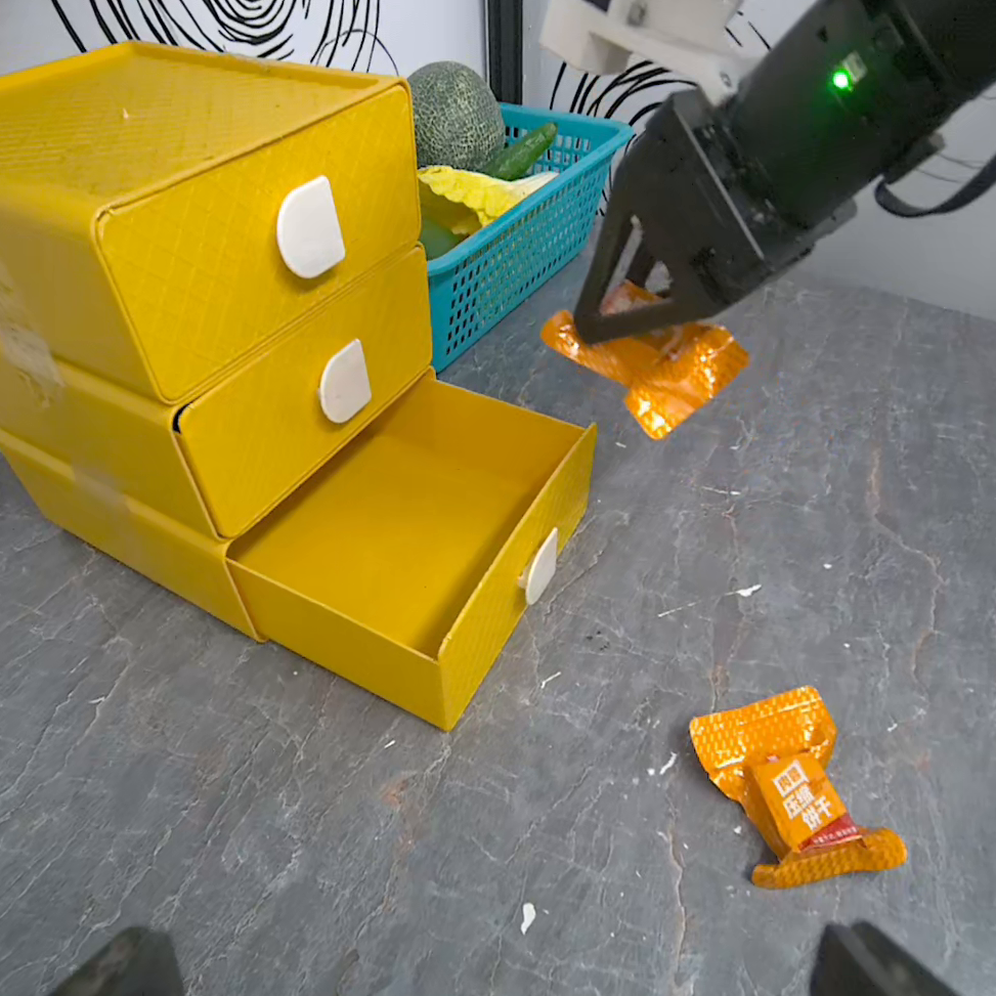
Question: gripper to the yellow drawer near 85,197: go left or go right?
a. left b. right
Answer: a.

Question: How much reach is still needed along the approach axis to get level with the yellow drawer near 85,197?
a. 211 millimeters b. 669 millimeters c. 376 millimeters d. 119 millimeters
Answer: a.

Question: Please report the up or down distance, in the wrist camera image, between the gripper's pointing line and the yellow drawer near 85,197.
a. up by 87 millimeters b. down by 87 millimeters
Answer: a.

